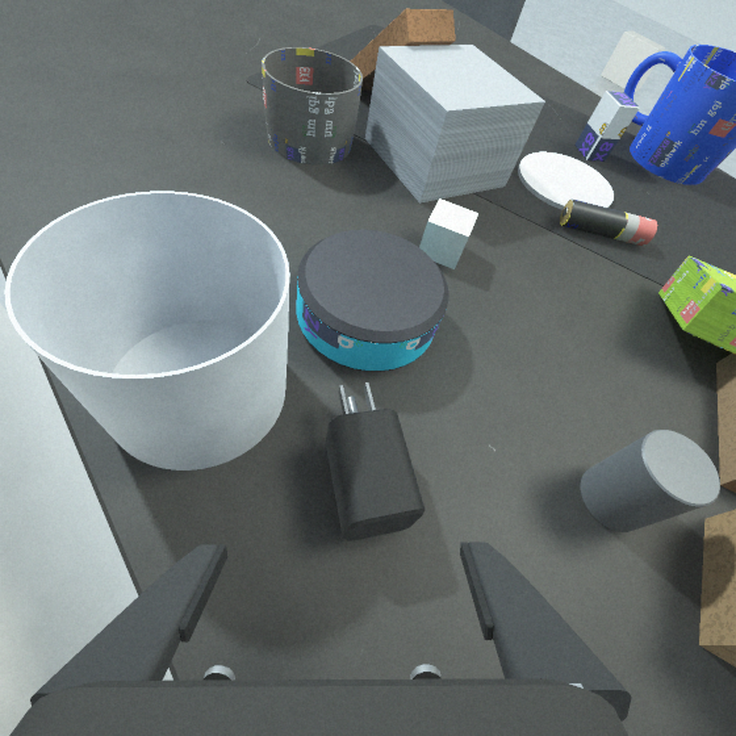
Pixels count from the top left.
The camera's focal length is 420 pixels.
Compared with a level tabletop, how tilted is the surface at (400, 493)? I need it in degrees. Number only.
0
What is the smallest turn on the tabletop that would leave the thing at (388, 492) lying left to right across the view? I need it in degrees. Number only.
77
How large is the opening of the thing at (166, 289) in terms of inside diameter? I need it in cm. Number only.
8.7
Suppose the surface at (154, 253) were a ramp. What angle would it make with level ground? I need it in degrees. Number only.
89
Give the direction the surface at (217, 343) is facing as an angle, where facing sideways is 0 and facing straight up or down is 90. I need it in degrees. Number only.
90
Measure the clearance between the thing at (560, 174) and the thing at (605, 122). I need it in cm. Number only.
1.6
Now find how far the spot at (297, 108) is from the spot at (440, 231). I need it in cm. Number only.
14.1
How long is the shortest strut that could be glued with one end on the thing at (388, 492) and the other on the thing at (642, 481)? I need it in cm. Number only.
9.3
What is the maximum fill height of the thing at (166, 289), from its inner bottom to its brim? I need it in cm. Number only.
7.9
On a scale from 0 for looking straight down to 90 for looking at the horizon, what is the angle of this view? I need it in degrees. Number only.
35
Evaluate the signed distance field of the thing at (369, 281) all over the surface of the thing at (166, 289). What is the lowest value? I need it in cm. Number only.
1.8
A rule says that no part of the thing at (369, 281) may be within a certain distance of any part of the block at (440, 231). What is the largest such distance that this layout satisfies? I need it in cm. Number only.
3.0
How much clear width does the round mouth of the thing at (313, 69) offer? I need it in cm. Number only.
7.2
